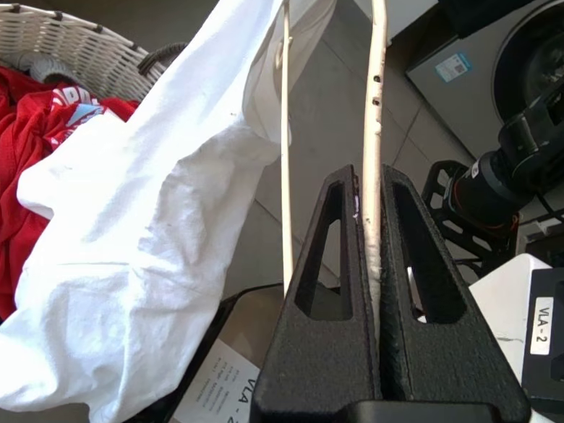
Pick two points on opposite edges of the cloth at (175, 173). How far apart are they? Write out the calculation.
Physical size ≈ 17.0 cm
Edge pixels: (74, 133), (249, 203)
Apparent size = √((249 − 74)² + (203 − 133)²) = 188 px
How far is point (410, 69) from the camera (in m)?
1.49
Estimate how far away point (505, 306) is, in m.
0.31
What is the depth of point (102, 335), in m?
0.39
